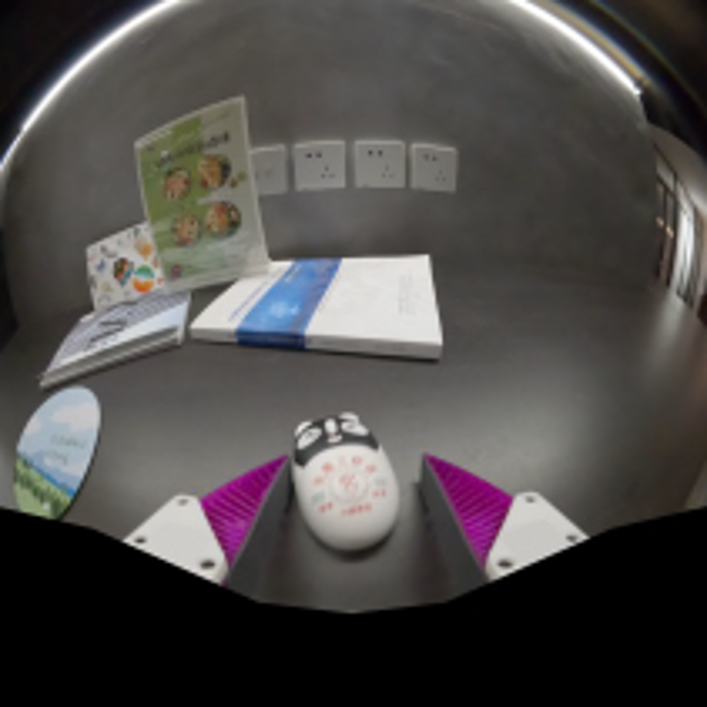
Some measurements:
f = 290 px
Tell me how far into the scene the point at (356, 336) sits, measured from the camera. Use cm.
Approx. 29.9 cm.
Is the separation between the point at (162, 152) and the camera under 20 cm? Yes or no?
No.
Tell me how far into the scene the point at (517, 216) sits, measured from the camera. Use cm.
Approx. 49.1 cm.
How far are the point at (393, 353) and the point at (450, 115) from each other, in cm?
Approx. 45.7 cm.
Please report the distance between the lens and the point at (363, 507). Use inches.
Approx. 4.8 in.
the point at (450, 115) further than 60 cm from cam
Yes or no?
No.
